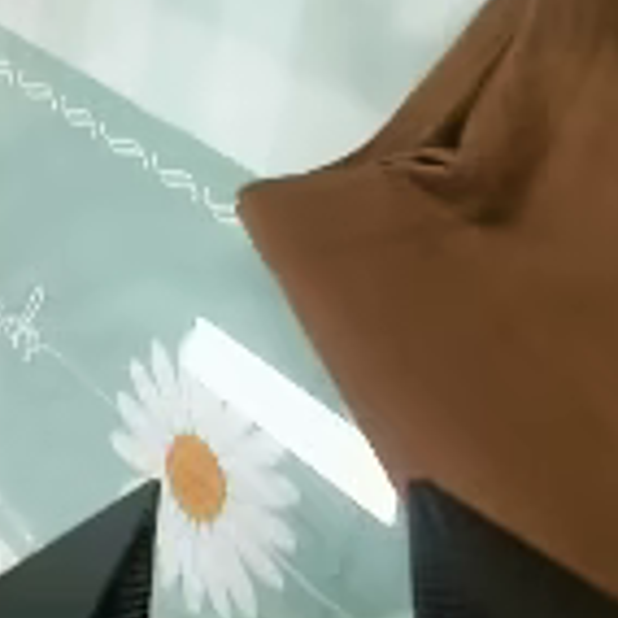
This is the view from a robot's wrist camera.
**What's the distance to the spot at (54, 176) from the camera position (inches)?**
18.0 inches.

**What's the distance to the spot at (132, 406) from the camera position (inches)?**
17.4 inches.

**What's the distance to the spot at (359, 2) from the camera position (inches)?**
12.1 inches.

